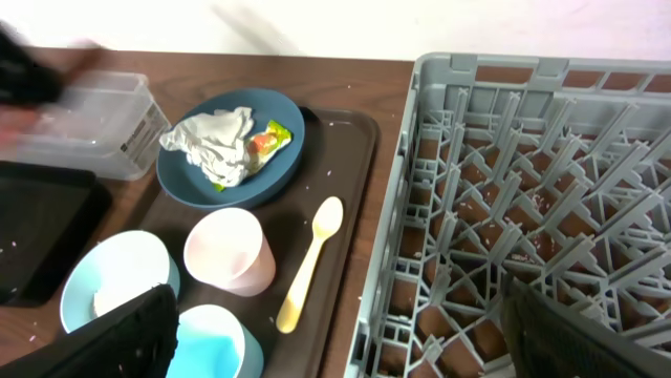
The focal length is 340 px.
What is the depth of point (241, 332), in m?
0.279
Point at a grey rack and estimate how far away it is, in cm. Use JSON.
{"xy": [527, 195], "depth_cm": 38.0}
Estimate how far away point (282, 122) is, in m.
0.484
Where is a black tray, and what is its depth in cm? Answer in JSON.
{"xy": [55, 198], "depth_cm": 50.0}
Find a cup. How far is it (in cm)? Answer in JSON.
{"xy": [229, 260], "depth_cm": 36.8}
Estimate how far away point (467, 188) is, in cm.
39.8
